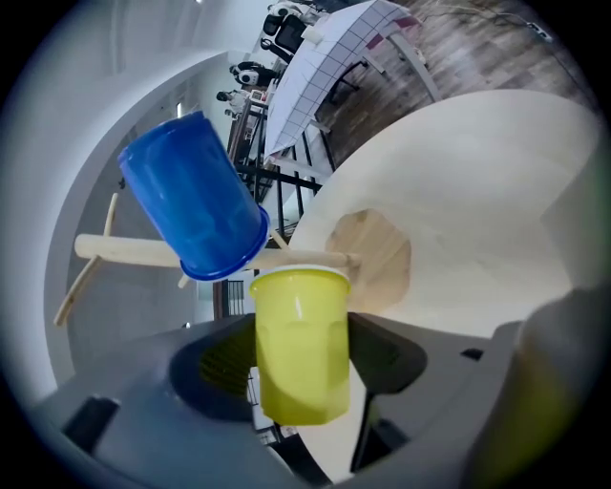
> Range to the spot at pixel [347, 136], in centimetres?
The spot at pixel [347, 136] sits about 133.5 centimetres away.
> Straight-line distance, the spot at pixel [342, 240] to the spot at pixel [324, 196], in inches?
That's roughly 5.0 inches.
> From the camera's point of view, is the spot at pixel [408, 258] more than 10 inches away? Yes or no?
no
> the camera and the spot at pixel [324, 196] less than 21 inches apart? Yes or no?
yes
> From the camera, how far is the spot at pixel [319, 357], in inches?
Looks like 2.3 inches.
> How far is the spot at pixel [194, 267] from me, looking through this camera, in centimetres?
Estimated at 8.3 centimetres.
